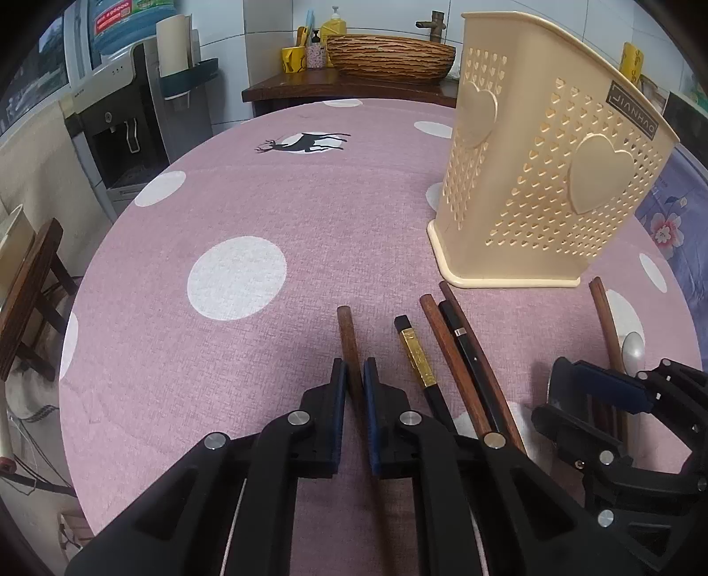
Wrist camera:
I'd like the distance from the camera to pixel <557, 426>. In centimeters, please. Format: JSON
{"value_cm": 8.8}
Determine the distance from pixel <474, 282> to pixel <557, 426>. In centimeters, please. Format: JSON
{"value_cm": 10.0}
Straight-line distance, pixel <506, 171> to pixel <508, 337>? In centimeters, please. Format: JSON
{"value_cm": 9.5}
Depth-wise, which is further back, pixel <506, 171> or pixel <508, 337>? Format: JSON
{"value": "pixel <508, 337>"}
